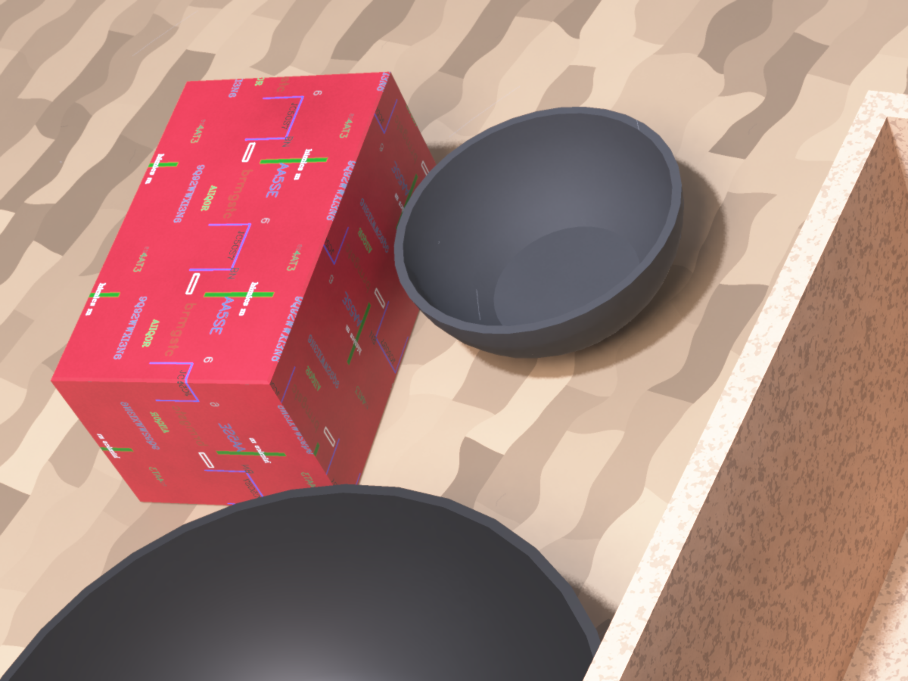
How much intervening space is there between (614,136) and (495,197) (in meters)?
0.05

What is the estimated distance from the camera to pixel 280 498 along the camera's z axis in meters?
0.65

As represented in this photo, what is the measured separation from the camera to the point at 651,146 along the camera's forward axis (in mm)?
726

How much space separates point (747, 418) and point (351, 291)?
0.21 meters

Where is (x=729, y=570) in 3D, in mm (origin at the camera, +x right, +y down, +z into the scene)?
(66, 55, 543)

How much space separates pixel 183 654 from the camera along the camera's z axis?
0.66 metres

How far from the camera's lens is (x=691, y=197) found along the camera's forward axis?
0.76m

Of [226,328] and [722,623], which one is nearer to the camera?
[722,623]

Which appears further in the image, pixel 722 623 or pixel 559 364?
pixel 559 364

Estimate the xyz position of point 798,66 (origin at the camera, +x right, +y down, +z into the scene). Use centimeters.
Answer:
(11.7, -9.3, 77.8)

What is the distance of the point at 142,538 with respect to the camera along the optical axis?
740mm

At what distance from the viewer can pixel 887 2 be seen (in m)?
0.78

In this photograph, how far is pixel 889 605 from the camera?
628 millimetres

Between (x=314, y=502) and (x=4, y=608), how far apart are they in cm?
14.8

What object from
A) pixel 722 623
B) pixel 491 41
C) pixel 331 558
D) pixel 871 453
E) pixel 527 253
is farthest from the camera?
pixel 491 41

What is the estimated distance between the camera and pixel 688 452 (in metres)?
0.69

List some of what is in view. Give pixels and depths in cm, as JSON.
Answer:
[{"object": "bowl", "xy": [542, 231], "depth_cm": 76.1}]
